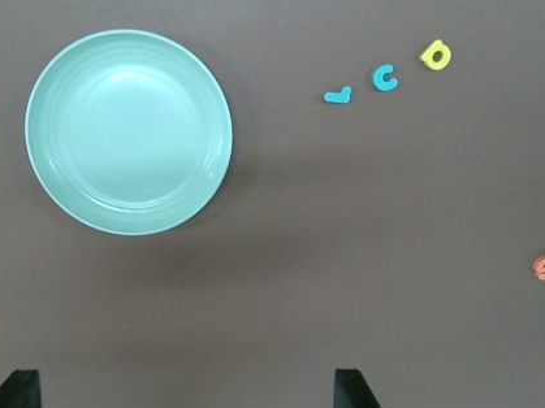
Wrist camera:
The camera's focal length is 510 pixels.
Q1. Depth reading at the point at (338, 127)? No need to be exact.
A1. 0.52 m.

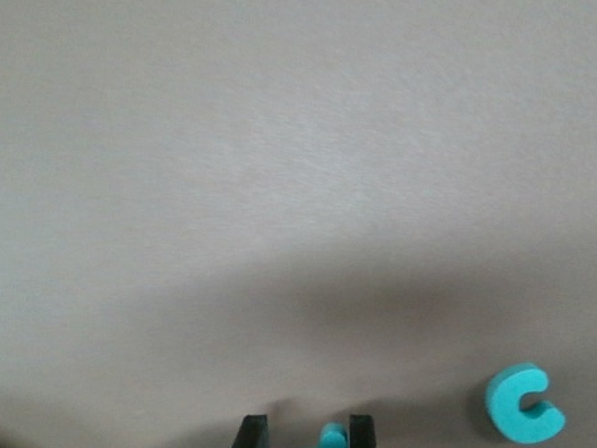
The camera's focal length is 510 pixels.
Q2. Depth reading at the point at (355, 159)? No need to be exact.
A2. 0.17 m.

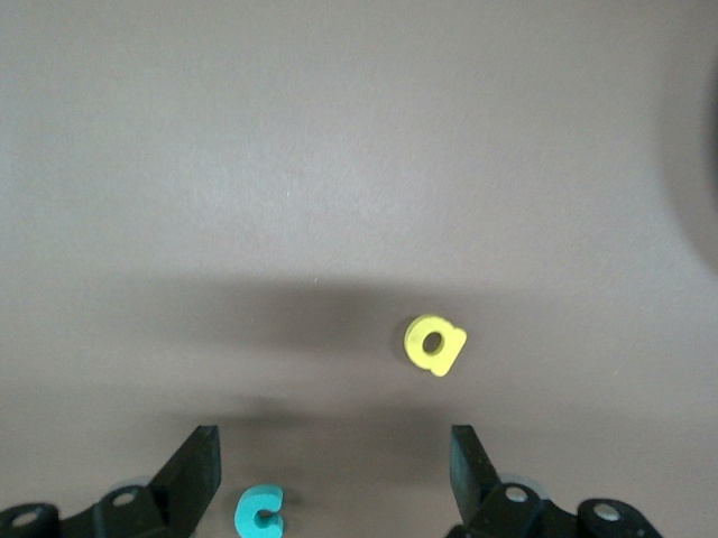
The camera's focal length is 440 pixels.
Q3. Depth reading at the point at (270, 228)? No need to be exact.
A3. 0.20 m.

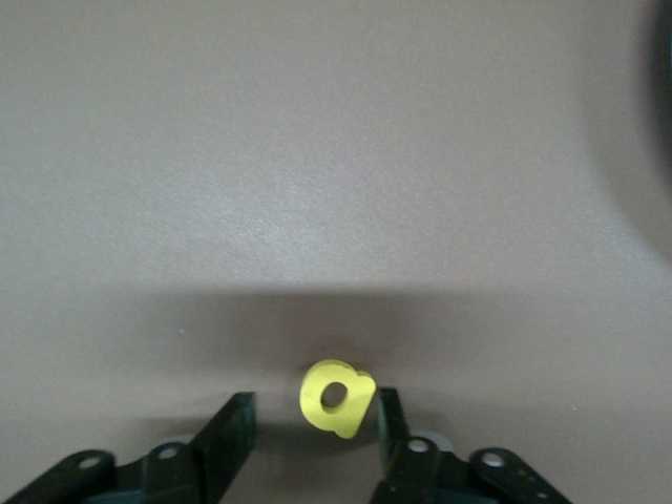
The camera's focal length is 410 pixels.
Q4. Depth reading at the point at (563, 211)? No need to be exact.
A4. 0.17 m.

